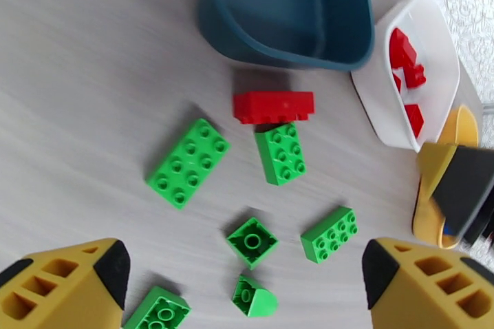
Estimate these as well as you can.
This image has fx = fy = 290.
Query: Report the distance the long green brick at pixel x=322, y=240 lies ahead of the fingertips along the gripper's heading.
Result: 12.0 cm
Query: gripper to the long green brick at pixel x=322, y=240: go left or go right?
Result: right
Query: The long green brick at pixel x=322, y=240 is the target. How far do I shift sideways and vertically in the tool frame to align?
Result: right: 8.4 cm; down: 13.9 cm
